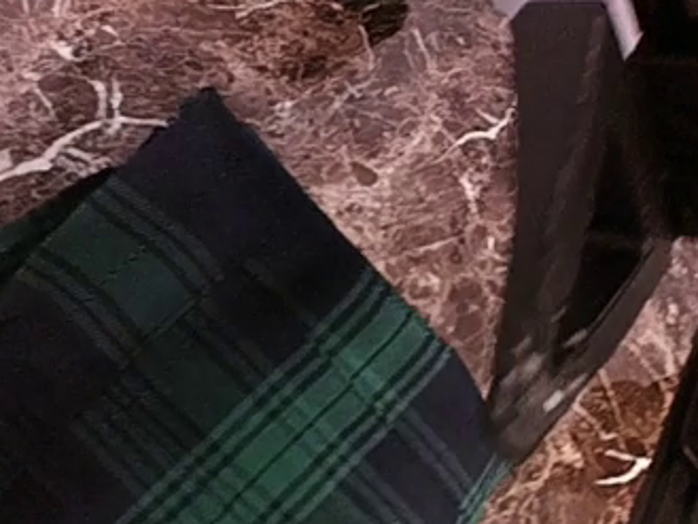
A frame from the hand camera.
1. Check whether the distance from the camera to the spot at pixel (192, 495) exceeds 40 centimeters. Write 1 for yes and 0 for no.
0
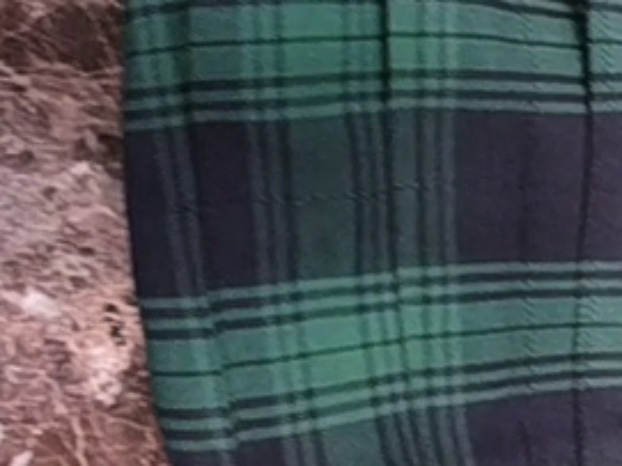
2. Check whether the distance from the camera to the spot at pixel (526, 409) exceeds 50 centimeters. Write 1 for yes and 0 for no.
0
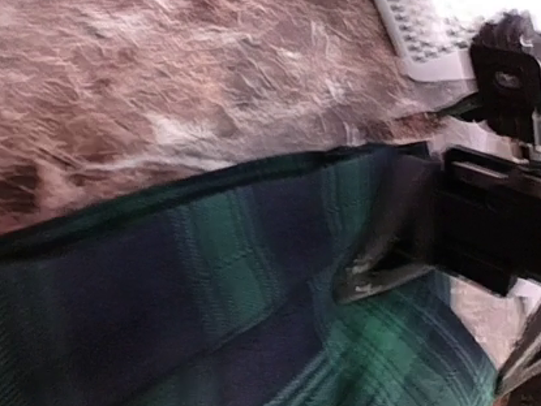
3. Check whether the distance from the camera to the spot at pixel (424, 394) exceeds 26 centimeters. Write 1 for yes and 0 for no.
0
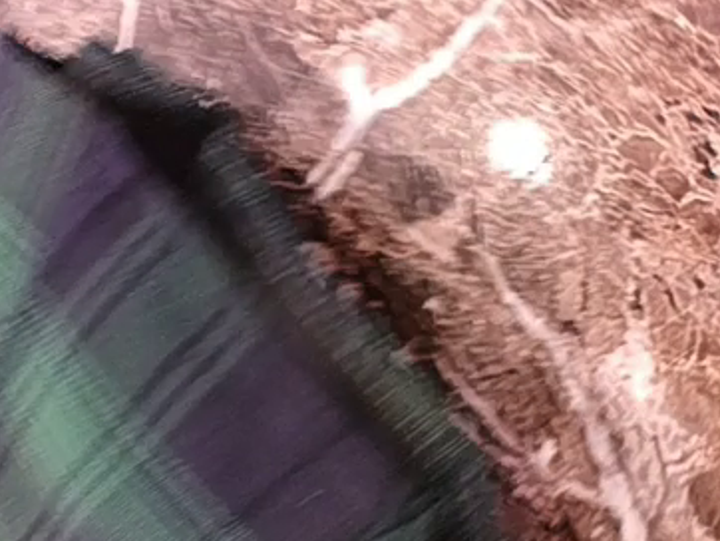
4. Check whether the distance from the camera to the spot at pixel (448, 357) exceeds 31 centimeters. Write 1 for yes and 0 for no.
0
